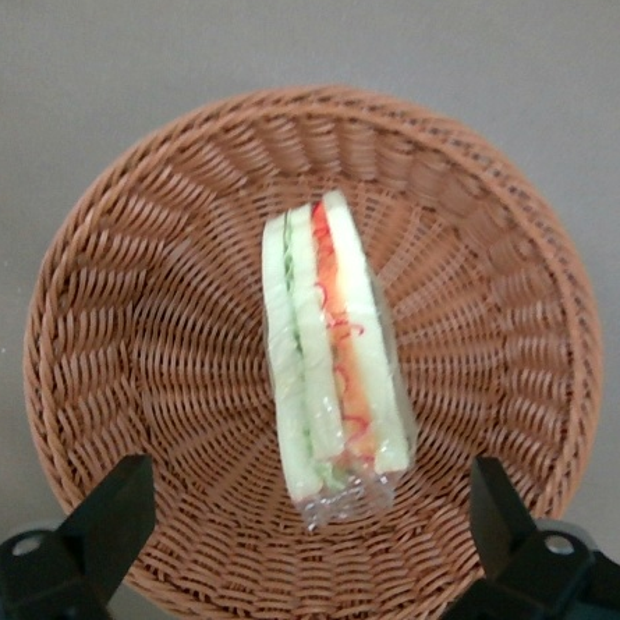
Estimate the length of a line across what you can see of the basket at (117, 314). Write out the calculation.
Real span ≈ 29.1 cm
Edges: (24, 353), (601, 353)
Span in pixels = 601 - 24 = 577 px
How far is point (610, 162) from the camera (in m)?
0.319
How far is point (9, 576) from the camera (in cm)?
9.6
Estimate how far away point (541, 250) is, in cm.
26.4
